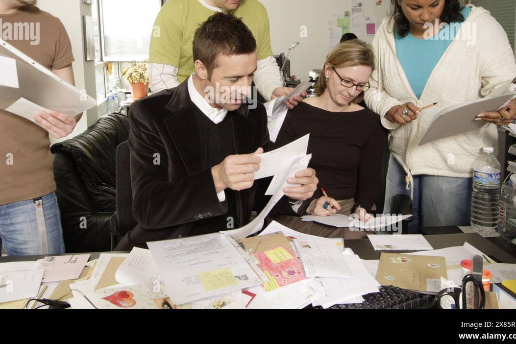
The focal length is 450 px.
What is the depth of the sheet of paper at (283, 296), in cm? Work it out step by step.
Edges: (247, 305), (316, 294)
Actual size ≈ 16.1 cm
Size in the image = sqrt((316 - 247)^2 + (305 - 294)^2) = 70 px
Distance = focal length * actual size / size in the image = 450 * 16.1 / 70 = 103.5 cm
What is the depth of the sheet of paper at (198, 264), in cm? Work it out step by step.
Edges: (159, 278), (248, 256)
Actual size ≈ 22.8 cm
Size in the image = sqrt((248 - 159)^2 + (278 - 256)^2) = 92 px
Distance = focal length * actual size / size in the image = 450 * 22.8 / 92 = 111.5 cm
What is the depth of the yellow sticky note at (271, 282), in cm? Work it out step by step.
Edges: (266, 271), (266, 291)
Actual size ≈ 4.8 cm
Size in the image = 291 - 271 = 20 px
Distance = focal length * actual size / size in the image = 450 * 4.8 / 20 = 108.0 cm
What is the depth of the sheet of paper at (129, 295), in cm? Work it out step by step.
Edges: (91, 297), (166, 297)
Actual size ≈ 17.1 cm
Size in the image = 166 - 91 = 75 px
Distance = focal length * actual size / size in the image = 450 * 17.1 / 75 = 102.6 cm
